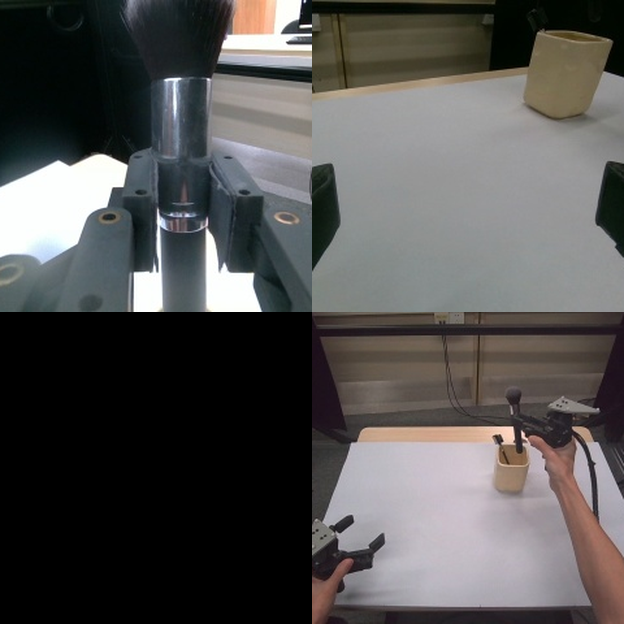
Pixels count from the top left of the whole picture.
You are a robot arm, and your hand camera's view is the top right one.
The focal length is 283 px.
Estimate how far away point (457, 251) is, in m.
0.20
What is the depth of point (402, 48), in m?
1.55
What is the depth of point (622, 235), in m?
0.08
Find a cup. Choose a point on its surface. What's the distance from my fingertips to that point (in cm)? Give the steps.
Where the fingertips would meet: pixel (463, 175), depth ≈ 11.4 cm
Cup: pixel (567, 73), depth ≈ 37.0 cm
Forward = object depth − fingertip depth = 37.0 − 11.4 = 25.6 cm
Right of the fingertips ≈ 15.9 cm
Down from the fingertips ≈ -11.7 cm
Distance = √(forward² + right² + down²) = √(25.6² + 15.9² + (-11.7)²) = 32.3 cm
